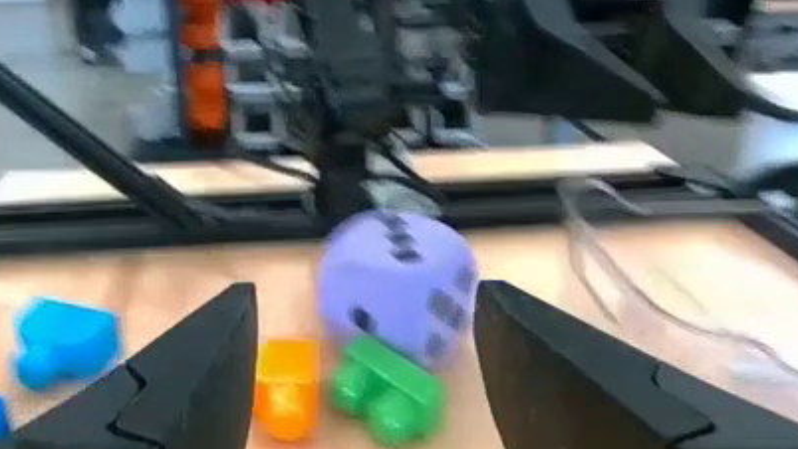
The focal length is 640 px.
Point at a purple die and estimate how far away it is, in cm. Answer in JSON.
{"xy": [399, 279], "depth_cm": 37.9}
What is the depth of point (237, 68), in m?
2.179
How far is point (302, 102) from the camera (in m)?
0.519
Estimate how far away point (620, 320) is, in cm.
45.6
